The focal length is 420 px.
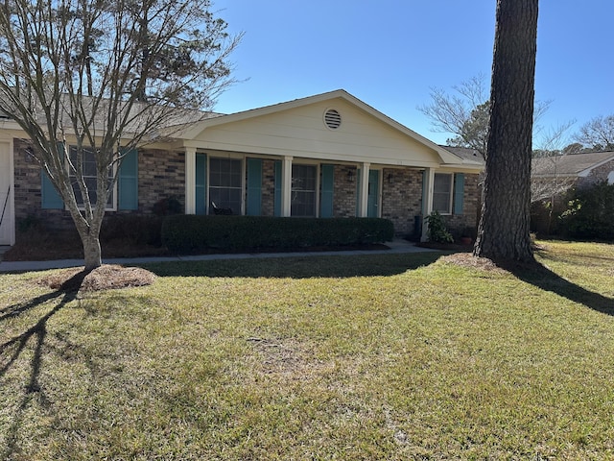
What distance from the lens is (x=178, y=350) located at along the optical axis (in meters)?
3.90

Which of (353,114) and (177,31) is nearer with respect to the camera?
(177,31)

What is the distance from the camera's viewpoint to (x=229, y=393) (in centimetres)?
316

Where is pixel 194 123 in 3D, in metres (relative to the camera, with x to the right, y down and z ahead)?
(-2.47, -2.34, 9.13)

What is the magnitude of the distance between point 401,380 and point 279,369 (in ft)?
3.38

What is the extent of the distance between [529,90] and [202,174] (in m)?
7.98

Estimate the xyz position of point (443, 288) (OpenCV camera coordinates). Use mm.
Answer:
(2201, 934, 6723)

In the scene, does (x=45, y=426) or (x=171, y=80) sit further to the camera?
(x=171, y=80)

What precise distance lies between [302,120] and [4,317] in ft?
27.9

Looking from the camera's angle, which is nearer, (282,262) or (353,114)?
(282,262)

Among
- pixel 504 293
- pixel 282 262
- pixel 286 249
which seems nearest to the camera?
pixel 504 293

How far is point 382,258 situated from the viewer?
9.72 m

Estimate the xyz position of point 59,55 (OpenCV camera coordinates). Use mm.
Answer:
(-3442, -2430, 5797)

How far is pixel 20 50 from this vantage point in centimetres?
545

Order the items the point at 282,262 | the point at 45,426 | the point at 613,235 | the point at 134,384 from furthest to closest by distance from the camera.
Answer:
the point at 613,235
the point at 282,262
the point at 134,384
the point at 45,426

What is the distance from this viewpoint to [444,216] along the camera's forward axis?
1532 centimetres

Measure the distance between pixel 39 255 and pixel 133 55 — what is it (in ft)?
14.9

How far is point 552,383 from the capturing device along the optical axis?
3471 millimetres

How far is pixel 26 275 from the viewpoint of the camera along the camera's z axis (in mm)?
6680

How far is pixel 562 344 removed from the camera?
440 cm

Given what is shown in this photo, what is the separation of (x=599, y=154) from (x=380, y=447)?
2497cm

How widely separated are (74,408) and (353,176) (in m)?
12.0

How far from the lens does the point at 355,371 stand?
360 cm
